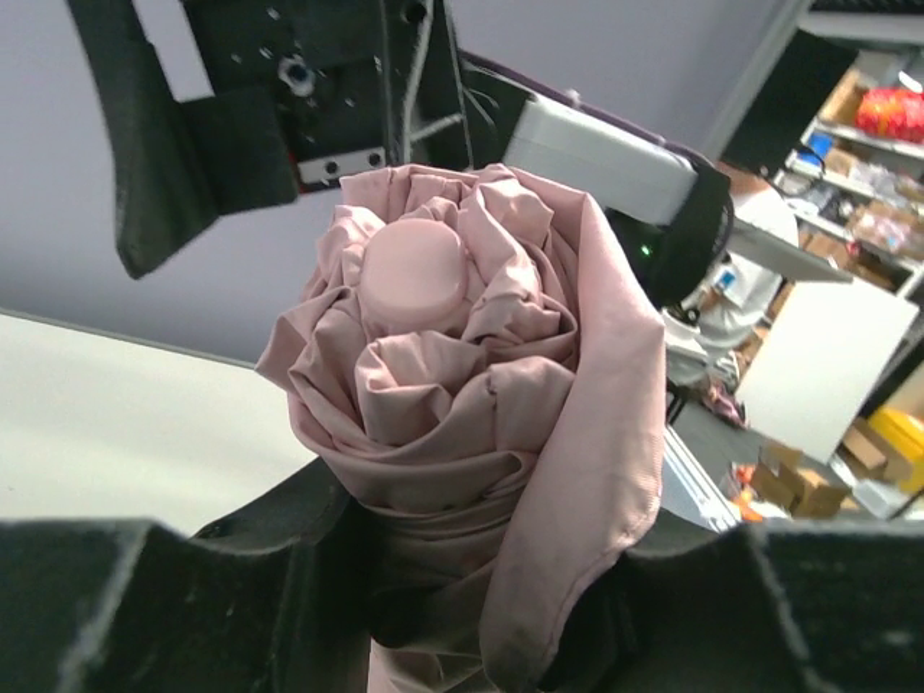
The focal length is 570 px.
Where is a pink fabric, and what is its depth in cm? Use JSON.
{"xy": [498, 436], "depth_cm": 8.0}
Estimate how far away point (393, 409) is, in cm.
7.9
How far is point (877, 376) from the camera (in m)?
3.83
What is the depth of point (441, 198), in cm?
10.0
